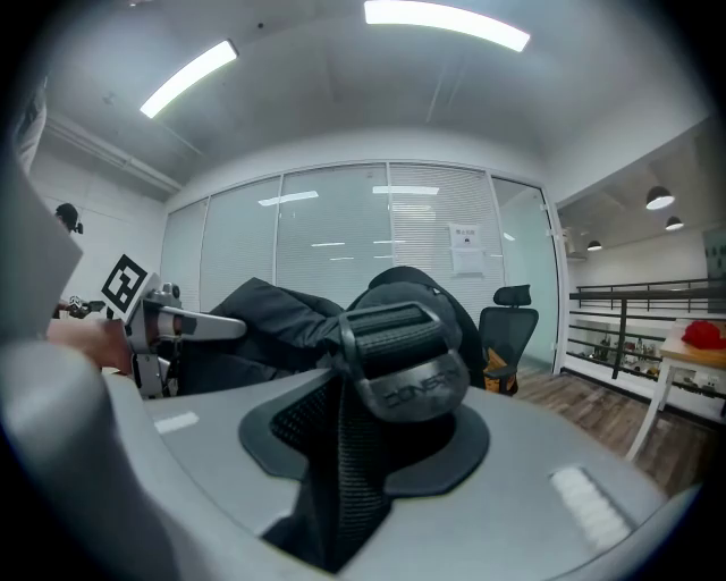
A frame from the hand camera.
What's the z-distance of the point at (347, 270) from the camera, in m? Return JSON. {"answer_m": 1.45}
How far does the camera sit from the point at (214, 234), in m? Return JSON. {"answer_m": 1.53}
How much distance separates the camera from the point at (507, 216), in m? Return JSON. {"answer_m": 1.45}
